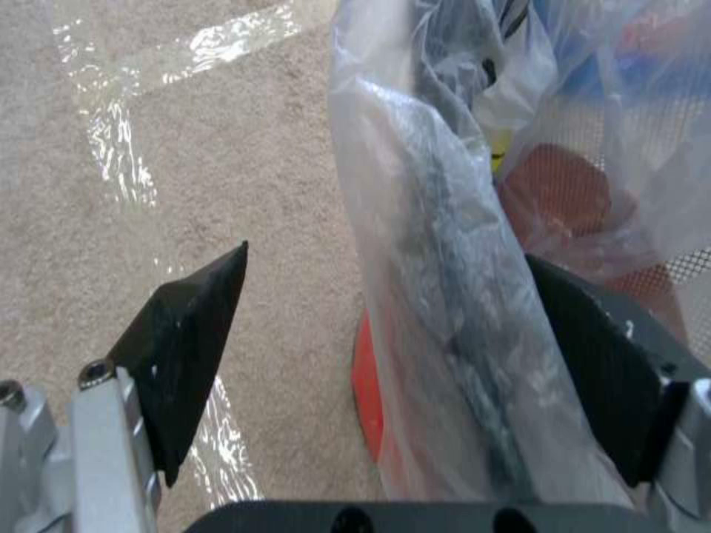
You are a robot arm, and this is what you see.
So how far away from us is the spot at pixel (x=201, y=449) in this picture in inches? Digits only. -> 12.0
How long would a straight line from the spot at pixel (x=307, y=106) to the spot at pixel (x=207, y=117) be in inches? Digits only. -> 4.2
how much farther is the spot at pixel (x=307, y=106) compared to the spot at pixel (x=338, y=330)
Give it in inches. Digits only. -> 2.3
Camera distance of the spot at pixel (x=207, y=117) in inches? Digits only. -> 15.0
Along the viewing direction, how far away is the spot at pixel (x=268, y=319) in inches? Digits only. -> 13.3
What distance is the spot at pixel (x=132, y=116) from the camera at in inches? Digits only. -> 14.4
